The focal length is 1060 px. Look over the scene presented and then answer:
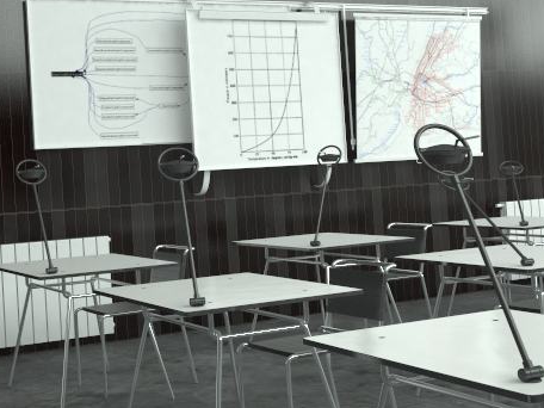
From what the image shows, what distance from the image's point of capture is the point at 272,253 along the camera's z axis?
752 centimetres

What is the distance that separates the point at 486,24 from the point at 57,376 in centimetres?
456

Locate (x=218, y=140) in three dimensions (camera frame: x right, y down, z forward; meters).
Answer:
(-0.35, -0.43, 7.06)

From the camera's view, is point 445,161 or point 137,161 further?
point 137,161

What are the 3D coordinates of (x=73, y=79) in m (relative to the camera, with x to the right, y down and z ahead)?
(-1.28, -0.80, 6.76)

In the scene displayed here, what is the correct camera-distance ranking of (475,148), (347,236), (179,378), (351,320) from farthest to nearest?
(475,148) → (351,320) → (347,236) → (179,378)

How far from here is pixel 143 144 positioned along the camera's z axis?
6.98 metres

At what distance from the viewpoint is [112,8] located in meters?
6.89

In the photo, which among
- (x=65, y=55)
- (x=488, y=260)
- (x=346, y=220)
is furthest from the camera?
(x=346, y=220)

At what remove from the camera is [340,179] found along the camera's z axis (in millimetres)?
7794

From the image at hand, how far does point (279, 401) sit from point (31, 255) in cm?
226

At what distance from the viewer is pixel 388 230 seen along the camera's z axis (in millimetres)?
6614

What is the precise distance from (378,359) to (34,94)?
4.58m

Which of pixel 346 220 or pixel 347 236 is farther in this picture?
pixel 346 220

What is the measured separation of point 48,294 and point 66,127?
3.47ft

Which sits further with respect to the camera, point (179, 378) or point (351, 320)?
point (351, 320)

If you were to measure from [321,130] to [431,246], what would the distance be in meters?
1.43

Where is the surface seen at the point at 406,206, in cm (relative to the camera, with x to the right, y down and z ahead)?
(102, 2, 808)

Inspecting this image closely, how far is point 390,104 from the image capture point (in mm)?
7884

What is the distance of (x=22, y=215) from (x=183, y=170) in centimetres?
315

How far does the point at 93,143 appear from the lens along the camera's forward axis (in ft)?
22.4

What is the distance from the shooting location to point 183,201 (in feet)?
12.3

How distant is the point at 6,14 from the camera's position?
6590 mm
